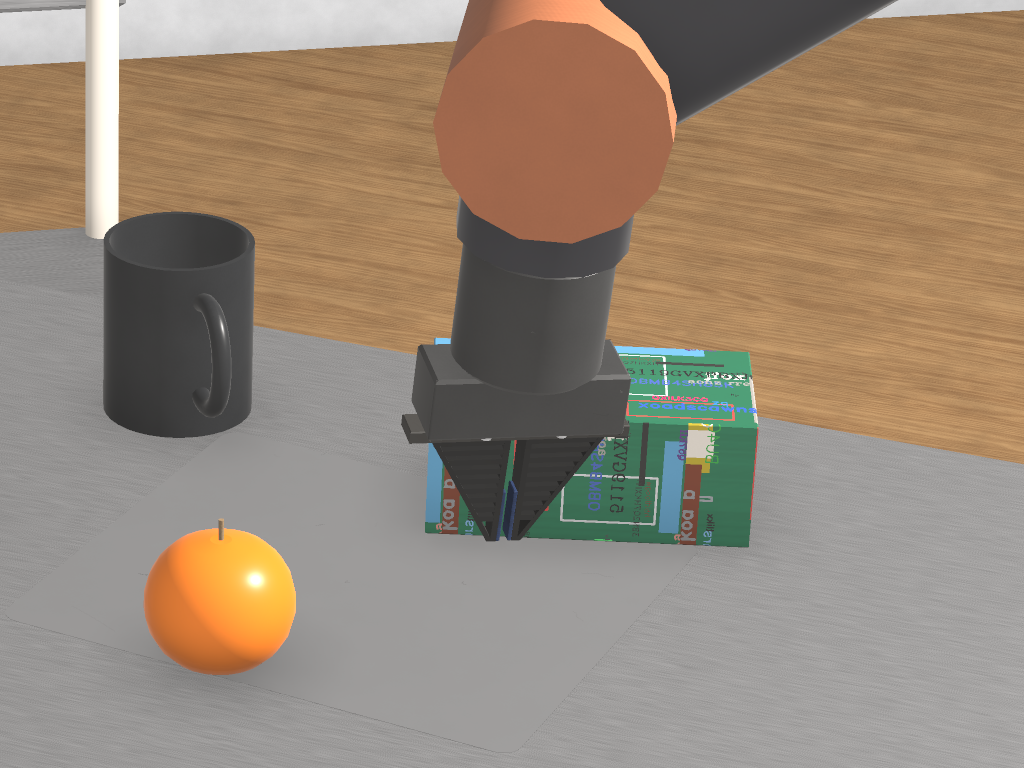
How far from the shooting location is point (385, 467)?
1.945 m

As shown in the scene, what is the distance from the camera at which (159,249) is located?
6.554ft

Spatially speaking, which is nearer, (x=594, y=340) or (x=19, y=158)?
(x=594, y=340)

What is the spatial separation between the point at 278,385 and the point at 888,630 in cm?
39.2

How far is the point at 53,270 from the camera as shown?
124.49 inches

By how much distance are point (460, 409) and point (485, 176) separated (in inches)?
5.12

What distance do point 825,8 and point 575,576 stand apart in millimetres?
423

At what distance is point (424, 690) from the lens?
1739 mm

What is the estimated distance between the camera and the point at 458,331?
1.612 m

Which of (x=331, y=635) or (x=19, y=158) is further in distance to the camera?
(x=19, y=158)

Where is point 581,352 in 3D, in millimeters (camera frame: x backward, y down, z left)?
(-1602, -13, -29)

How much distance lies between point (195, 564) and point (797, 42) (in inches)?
15.22

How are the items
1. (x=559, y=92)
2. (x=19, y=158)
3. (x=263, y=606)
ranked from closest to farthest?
1. (x=559, y=92)
2. (x=263, y=606)
3. (x=19, y=158)

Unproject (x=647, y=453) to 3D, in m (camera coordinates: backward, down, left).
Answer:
(-1.860, 0.034, -0.067)

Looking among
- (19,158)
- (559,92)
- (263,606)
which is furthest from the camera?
(19,158)

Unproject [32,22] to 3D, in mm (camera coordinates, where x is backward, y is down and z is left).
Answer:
(-4872, -466, 618)

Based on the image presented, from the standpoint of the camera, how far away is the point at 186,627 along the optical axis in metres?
1.709

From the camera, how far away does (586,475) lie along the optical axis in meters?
1.866

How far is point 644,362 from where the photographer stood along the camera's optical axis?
1.916 m

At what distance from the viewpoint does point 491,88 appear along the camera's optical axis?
1.514 metres

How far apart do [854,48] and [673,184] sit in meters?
0.581

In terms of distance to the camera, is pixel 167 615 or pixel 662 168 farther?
pixel 167 615

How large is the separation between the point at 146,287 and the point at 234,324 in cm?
5.2
